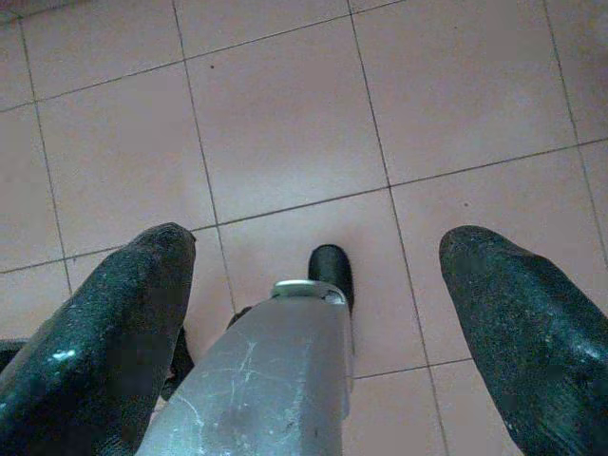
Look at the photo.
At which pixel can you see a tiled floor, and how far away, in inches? column 285, row 123, 24.9 inches
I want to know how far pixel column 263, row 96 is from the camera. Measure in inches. 25.1
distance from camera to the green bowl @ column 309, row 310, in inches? can't see any green bowl
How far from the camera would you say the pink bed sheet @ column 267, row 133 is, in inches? not in frame
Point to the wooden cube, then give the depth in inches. not in view
